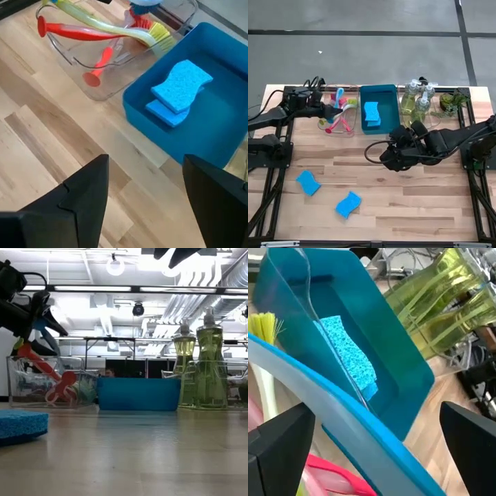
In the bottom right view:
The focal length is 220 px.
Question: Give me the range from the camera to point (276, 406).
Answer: 5.8 inches

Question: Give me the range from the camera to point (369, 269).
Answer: 18.8 inches

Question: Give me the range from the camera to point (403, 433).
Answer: 10.2 inches

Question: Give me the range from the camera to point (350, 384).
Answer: 8.9 inches

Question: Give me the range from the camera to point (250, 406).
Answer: 5.9 inches

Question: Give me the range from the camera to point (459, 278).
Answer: 13.6 inches

